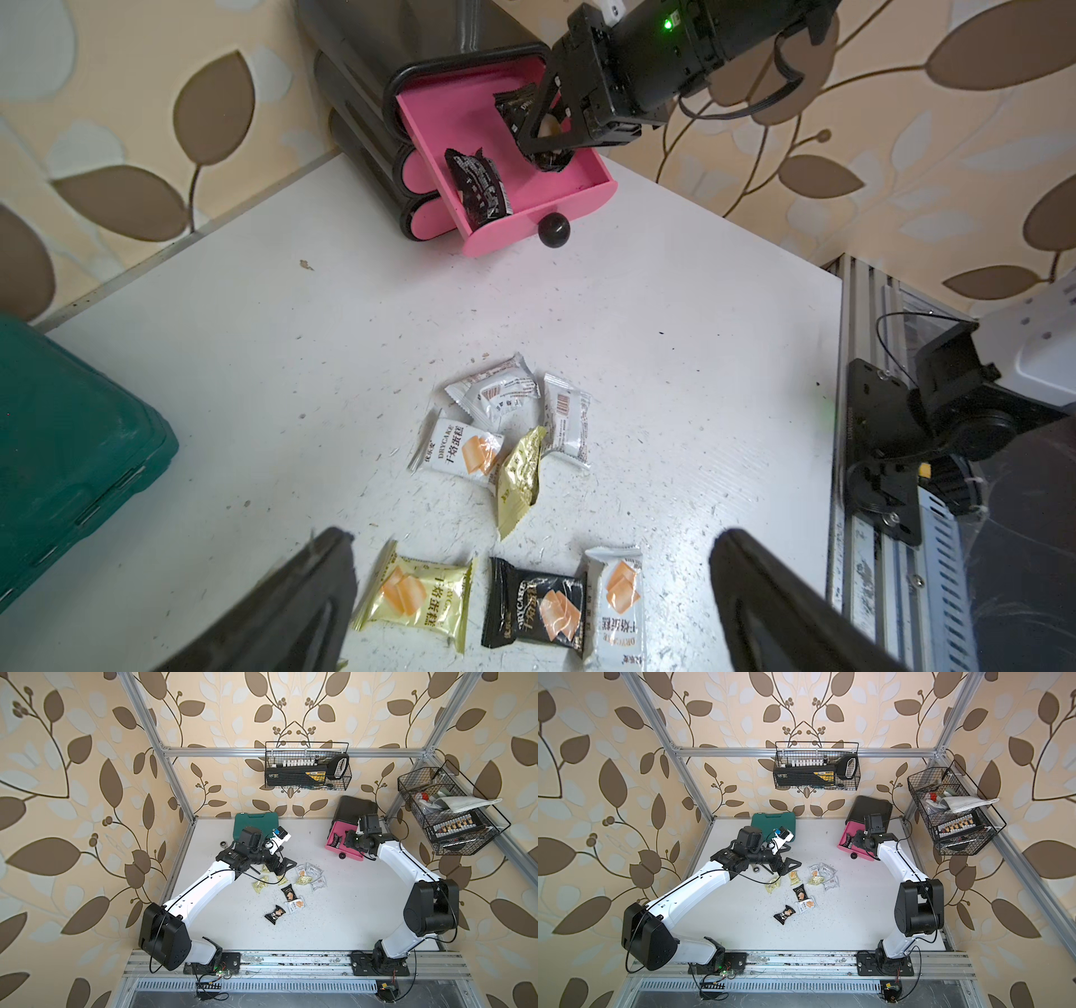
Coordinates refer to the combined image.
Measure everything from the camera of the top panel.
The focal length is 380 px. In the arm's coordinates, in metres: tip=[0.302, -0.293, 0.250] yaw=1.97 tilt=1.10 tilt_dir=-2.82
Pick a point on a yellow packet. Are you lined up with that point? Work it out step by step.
Yellow packet: at (416, 593)
Spot straight below the gripper: (489, 596)
Offset right in the picture ~ -0.052 m
Offset up in the picture ~ 0.000 m
Picture right, in the arm's axes = (cos(yaw), sin(yaw)) = (cos(1.97), sin(1.97)) = (-0.389, 0.921)
Picture up, in the arm's axes = (-sin(yaw), cos(yaw)) = (-0.921, -0.389)
Move = offset right * picture right + offset up * picture up = -0.052 * (-0.389, 0.921) + 0.000 * (-0.921, -0.389) = (0.020, -0.048) m
Goal = tip + move = (0.302, -0.293) + (0.020, -0.048) = (0.322, -0.341) m
Length of the move = sqrt(0.020**2 + (-0.048)**2) = 0.052 m
Lined up (within 0.02 m)? 0.052 >= 0.02, so no
